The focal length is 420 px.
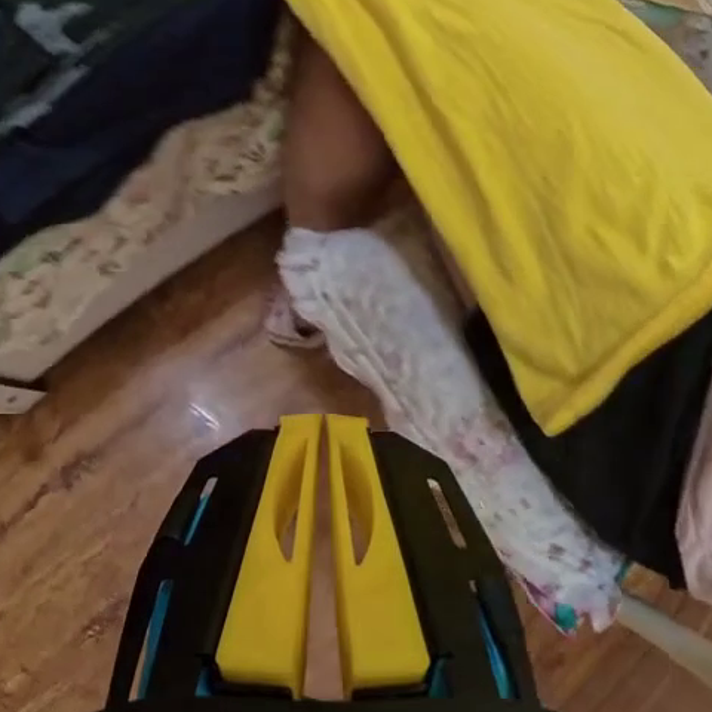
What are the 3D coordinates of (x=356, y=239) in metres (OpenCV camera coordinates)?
(0.001, -0.113, 0.401)

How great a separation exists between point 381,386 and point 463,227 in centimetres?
16.6

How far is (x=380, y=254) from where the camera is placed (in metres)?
0.384

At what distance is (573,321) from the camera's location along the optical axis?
0.824ft

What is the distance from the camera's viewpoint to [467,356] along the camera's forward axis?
0.361 m

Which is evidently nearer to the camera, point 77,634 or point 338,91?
point 338,91

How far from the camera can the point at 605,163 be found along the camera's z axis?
0.226m

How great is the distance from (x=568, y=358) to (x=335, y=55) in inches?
10.86

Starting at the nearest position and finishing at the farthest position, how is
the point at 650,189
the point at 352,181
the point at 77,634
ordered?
1. the point at 650,189
2. the point at 352,181
3. the point at 77,634

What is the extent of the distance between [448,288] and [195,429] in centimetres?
63.6

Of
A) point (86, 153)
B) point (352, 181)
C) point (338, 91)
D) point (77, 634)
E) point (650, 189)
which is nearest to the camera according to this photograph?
point (650, 189)

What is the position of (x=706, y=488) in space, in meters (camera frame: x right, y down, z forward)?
(0.244, 0.080, 0.218)

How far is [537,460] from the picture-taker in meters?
0.340

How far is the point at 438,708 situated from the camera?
4.4 centimetres

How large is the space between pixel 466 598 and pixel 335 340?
34.1cm

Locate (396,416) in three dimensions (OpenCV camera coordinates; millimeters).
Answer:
(39, 56, 389)

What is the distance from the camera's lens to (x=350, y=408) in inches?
34.03

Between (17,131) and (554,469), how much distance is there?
0.512 metres

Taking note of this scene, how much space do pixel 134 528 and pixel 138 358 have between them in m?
0.360

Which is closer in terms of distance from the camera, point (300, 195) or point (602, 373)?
point (602, 373)

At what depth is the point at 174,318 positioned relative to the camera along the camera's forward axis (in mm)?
834

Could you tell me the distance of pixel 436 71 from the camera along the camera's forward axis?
9.96 inches

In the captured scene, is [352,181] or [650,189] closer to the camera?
[650,189]
